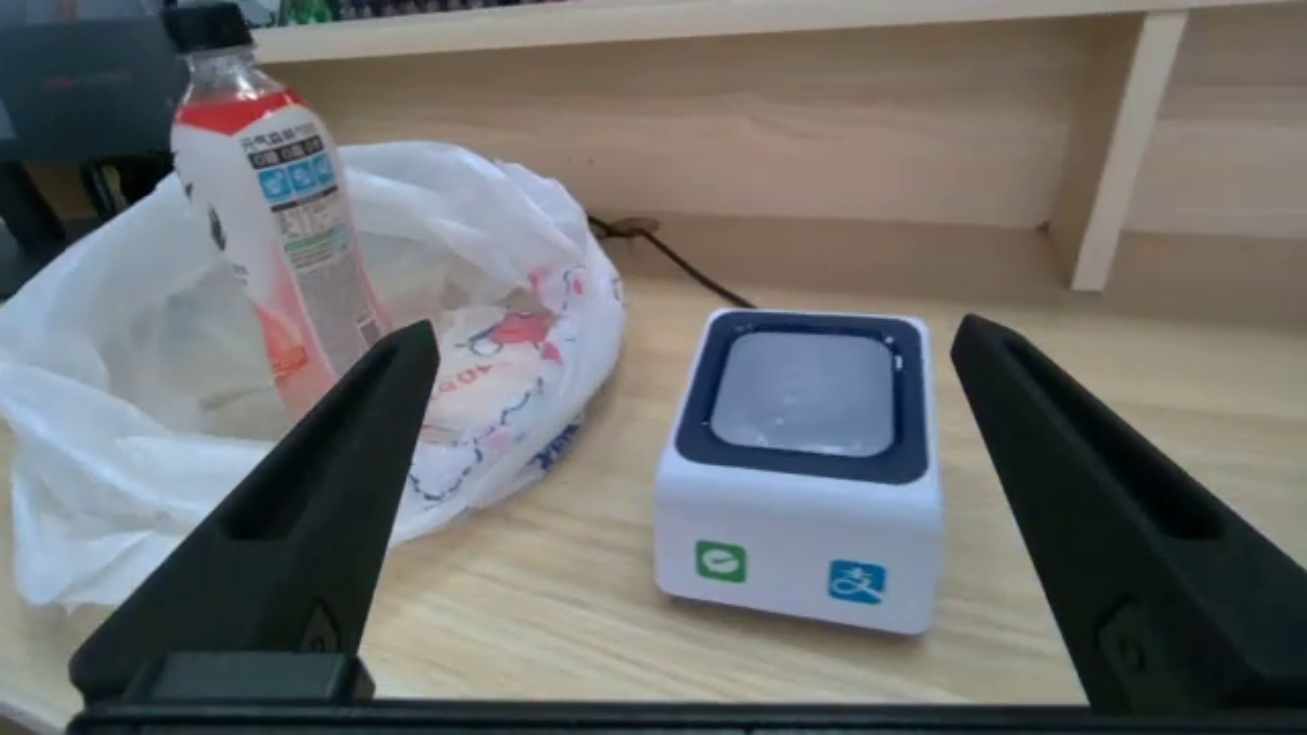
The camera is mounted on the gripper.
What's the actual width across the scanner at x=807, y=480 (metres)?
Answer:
~0.089 m.
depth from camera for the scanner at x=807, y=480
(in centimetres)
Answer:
~21.4 cm.
